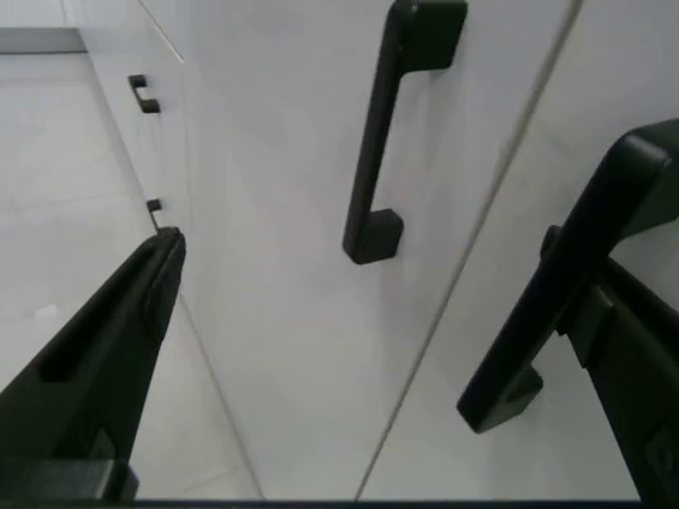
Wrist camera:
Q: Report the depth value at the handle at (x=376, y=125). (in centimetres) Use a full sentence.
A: From where the picture was taken, the handle at (x=376, y=125) is about 15.1 cm away.
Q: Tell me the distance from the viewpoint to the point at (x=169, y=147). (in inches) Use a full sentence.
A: The distance from the camera to the point at (x=169, y=147) is 24.0 in.
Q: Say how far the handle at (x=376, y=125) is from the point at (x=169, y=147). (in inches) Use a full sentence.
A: The distance separating the handle at (x=376, y=125) and the point at (x=169, y=147) is roughly 20.8 in.
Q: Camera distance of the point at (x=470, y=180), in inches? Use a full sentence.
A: Seen from the camera, the point at (x=470, y=180) lies at a depth of 5.6 in.
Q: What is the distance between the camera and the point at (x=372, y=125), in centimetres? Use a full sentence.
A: From where the picture was taken, the point at (x=372, y=125) is about 15.2 cm away.
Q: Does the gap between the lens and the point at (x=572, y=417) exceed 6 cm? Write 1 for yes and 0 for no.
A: 1
